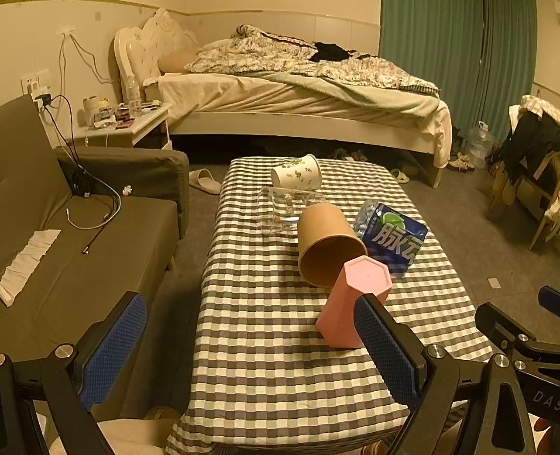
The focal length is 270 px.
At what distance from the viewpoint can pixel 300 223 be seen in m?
0.370

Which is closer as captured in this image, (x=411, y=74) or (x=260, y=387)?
(x=260, y=387)

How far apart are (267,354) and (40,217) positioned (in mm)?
897

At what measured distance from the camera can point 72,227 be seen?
2.196ft

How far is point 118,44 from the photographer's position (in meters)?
1.035

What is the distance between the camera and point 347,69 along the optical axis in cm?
146.8

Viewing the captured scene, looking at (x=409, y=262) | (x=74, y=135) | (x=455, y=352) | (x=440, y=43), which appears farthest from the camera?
(x=440, y=43)

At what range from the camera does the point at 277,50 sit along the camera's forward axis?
1.690 m

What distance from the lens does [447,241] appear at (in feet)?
4.162

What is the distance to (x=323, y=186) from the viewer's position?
0.555 metres

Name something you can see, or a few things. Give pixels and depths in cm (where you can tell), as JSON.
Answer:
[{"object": "brown paper cup", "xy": [327, 243]}, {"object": "table", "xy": [259, 358], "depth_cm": 26.3}, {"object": "blue drink bottle", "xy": [393, 236], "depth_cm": 36.6}, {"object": "bed", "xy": [294, 96], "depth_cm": 137.8}, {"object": "pink hexagonal cup", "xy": [351, 306]}, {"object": "white leaf-print cup", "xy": [297, 173], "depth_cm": 48.2}]

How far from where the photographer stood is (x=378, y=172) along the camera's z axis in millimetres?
630

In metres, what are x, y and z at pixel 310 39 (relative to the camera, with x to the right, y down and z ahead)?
(0.379, -1.977, 2.336)

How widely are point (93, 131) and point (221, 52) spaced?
0.999 metres

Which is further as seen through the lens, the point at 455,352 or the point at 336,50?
the point at 336,50

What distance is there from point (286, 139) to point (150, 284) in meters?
1.434

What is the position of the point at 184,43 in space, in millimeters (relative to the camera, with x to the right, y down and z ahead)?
(-806, -1649, 1875)

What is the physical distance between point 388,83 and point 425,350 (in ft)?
5.418
